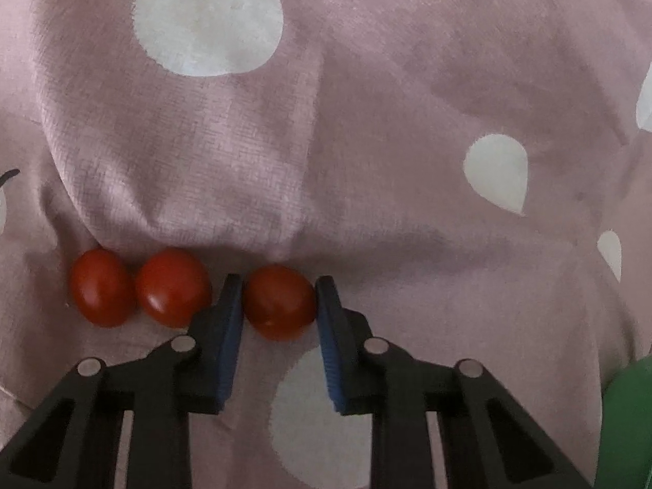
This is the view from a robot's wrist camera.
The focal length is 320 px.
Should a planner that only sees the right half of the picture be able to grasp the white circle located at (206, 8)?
No.
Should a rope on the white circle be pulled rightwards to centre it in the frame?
Yes.
